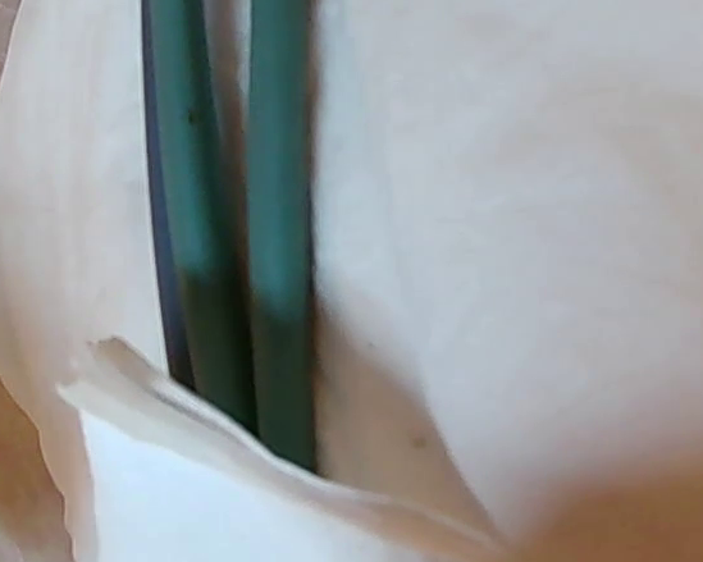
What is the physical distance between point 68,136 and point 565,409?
0.116 m

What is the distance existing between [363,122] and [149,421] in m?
0.046

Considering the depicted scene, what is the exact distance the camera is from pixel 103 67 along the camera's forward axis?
0.477 ft

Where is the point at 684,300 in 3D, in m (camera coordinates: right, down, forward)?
(0.028, 0.002, 0.070)

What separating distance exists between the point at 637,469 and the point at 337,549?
0.039 meters

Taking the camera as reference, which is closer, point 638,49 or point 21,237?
point 638,49

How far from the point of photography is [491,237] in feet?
0.278

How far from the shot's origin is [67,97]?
0.519ft

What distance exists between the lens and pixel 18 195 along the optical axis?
182 mm

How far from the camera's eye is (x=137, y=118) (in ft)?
0.445

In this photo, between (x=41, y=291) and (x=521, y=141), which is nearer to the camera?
(x=521, y=141)

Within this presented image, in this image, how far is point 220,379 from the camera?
0.111 m

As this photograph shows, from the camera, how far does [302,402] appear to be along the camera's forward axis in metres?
0.105

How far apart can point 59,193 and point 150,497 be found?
74 millimetres

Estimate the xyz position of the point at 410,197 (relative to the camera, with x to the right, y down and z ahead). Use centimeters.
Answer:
(0.6, -0.9, 9.3)

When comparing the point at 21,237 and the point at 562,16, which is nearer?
the point at 562,16

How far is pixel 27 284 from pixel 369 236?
111 mm

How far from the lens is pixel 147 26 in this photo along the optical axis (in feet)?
0.388

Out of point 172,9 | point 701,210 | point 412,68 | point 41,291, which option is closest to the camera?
point 701,210

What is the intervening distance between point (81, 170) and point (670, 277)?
0.116 meters

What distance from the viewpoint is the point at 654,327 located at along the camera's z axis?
72mm

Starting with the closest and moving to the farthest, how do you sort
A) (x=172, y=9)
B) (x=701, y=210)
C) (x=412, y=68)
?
(x=701, y=210) → (x=412, y=68) → (x=172, y=9)

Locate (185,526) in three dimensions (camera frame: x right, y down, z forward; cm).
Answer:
(-2.3, 3.3, 11.3)
